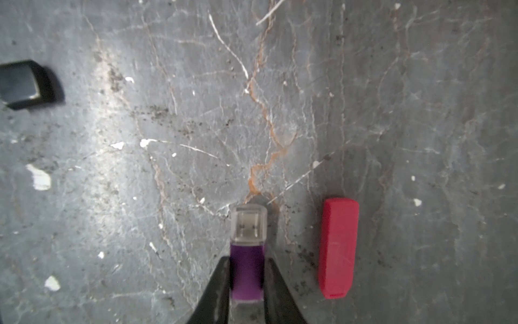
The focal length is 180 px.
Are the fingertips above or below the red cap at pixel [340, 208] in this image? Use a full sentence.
The fingertips appear below the red cap at pixel [340, 208] in the image.

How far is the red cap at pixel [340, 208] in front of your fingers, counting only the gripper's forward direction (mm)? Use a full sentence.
Only counting the approach direction, the red cap at pixel [340, 208] is forward of the fingertip plane by 20 millimetres.

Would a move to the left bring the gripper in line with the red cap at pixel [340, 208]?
no

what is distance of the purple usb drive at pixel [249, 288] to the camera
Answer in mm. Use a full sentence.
Looking through the camera, the purple usb drive at pixel [249, 288] is about 86 millimetres away.

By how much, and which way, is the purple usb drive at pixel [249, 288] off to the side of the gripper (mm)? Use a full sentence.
Measured left/right from the fingertips, the purple usb drive at pixel [249, 288] sits 1 millimetre left.

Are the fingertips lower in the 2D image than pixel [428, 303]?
No.

